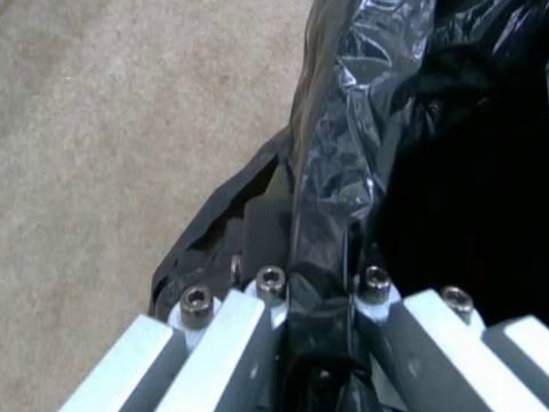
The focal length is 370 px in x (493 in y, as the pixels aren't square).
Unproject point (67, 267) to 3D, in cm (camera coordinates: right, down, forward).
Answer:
(-25.1, 5.6, 44.4)

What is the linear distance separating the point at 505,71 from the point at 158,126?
459 millimetres

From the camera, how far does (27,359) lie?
0.402m

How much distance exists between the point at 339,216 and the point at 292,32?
0.606 metres

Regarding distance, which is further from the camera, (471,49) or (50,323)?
(50,323)

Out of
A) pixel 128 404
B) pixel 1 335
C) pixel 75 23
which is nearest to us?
pixel 128 404

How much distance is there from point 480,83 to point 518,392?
0.148m

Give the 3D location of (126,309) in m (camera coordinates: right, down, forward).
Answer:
(-0.176, 0.092, 0.438)

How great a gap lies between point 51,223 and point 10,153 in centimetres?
10.5

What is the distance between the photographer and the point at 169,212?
493 millimetres

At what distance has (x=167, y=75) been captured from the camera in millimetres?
578

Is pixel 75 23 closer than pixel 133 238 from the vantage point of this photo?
No

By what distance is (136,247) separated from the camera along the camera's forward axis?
0.468 metres

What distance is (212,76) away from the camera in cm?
59.1

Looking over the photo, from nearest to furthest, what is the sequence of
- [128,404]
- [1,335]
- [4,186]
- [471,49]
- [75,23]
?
[128,404] → [471,49] → [1,335] → [4,186] → [75,23]

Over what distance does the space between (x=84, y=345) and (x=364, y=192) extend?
41.4 cm

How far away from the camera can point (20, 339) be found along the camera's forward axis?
1.339 ft

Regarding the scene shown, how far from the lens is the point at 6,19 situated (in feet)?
1.864

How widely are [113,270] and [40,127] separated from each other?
201 millimetres

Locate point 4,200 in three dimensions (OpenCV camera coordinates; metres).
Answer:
(-0.345, -0.005, 0.462)

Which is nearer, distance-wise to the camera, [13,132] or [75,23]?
[13,132]

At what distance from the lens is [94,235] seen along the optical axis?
1.525 ft

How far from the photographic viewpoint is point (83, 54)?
1.860 feet
